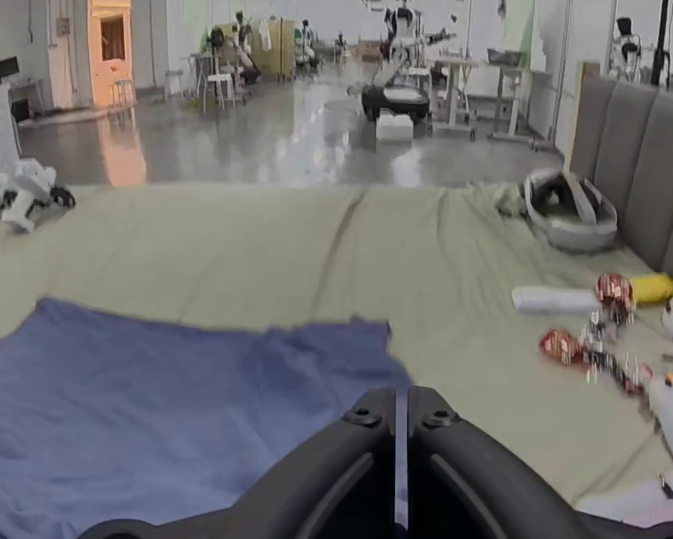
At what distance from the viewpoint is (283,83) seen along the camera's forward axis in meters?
6.480

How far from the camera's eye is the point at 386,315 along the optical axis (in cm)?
58.9

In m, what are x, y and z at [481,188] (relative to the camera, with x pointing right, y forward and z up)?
(0.386, 1.001, 0.216)

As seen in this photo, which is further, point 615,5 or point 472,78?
point 472,78

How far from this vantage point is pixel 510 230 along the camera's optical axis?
0.792m

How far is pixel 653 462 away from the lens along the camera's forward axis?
0.318 m

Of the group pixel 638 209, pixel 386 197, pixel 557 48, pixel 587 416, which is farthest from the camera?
pixel 557 48

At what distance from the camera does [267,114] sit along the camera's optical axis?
4.629 meters

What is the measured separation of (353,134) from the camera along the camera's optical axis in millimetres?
3630

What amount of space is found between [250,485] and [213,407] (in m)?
0.115

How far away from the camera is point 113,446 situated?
1.284ft

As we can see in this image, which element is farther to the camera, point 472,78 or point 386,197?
point 472,78

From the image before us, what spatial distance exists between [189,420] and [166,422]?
1.15 inches

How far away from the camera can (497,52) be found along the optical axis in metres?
3.114

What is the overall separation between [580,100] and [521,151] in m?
2.555

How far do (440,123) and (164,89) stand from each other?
506.7 cm

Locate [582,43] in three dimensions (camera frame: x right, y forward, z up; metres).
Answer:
(1.769, 2.211, 1.656)

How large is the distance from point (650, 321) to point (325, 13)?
7.202 m

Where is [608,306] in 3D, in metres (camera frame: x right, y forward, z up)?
(0.431, 0.538, -0.070)

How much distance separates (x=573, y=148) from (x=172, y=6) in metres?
7.120

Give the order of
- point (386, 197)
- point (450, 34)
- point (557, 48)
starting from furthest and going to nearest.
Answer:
point (450, 34), point (557, 48), point (386, 197)

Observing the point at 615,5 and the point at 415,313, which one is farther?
the point at 615,5

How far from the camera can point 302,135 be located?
370.8 centimetres
